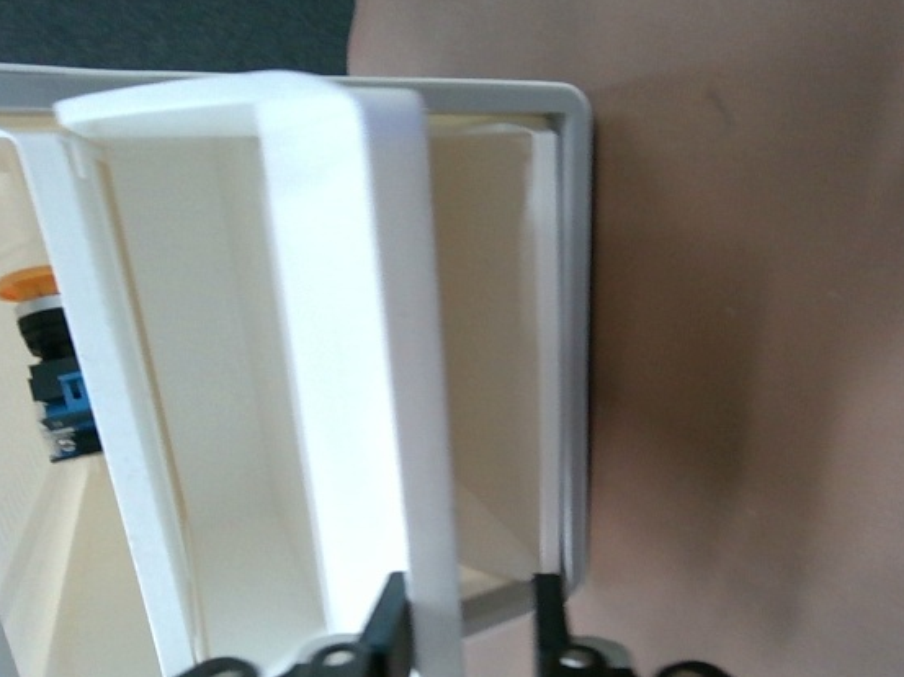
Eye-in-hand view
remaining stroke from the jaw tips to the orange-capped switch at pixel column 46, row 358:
0.105 m.
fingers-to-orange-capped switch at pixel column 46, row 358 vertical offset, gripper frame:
0.068 m up.
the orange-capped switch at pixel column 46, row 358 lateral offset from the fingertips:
0.185 m left.
